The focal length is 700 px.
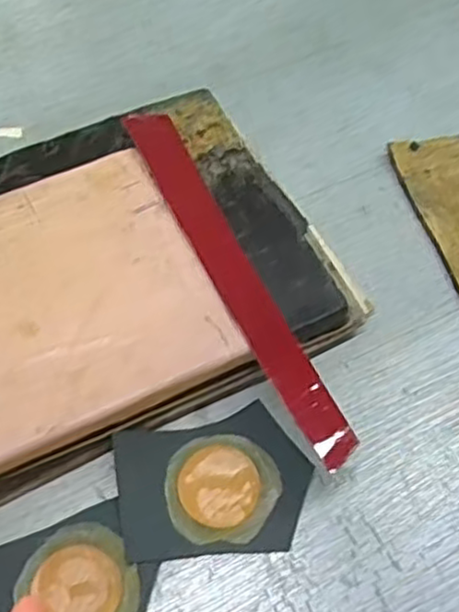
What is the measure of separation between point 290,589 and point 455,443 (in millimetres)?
129

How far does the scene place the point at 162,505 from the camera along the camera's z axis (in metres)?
0.382

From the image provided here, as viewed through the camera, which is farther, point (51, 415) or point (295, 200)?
point (295, 200)

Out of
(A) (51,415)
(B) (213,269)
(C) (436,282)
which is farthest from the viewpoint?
(C) (436,282)

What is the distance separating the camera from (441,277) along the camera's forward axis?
1.520ft

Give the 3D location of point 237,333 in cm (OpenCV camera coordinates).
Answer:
(0.4, 1.5, 39.6)

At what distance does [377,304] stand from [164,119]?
0.186 m

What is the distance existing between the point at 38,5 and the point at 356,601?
52.7 centimetres

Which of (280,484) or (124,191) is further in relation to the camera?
(124,191)

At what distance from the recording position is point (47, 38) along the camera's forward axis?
23.04 inches

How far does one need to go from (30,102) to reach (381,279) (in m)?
0.303

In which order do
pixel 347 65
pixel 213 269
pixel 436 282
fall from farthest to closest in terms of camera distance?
pixel 347 65 → pixel 436 282 → pixel 213 269

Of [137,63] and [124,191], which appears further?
[137,63]

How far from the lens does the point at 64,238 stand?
0.428m

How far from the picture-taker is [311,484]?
1.288ft

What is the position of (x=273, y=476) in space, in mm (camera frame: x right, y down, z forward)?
(25, 96, 393)

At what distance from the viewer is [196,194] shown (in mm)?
443

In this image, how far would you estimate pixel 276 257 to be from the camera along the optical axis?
423 millimetres

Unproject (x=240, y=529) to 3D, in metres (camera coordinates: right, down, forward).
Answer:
(0.006, 0.122, 0.377)

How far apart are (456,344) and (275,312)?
12.3cm

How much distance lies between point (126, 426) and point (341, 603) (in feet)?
0.489

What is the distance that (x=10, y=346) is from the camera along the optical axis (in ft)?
1.279

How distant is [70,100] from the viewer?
55.1 centimetres
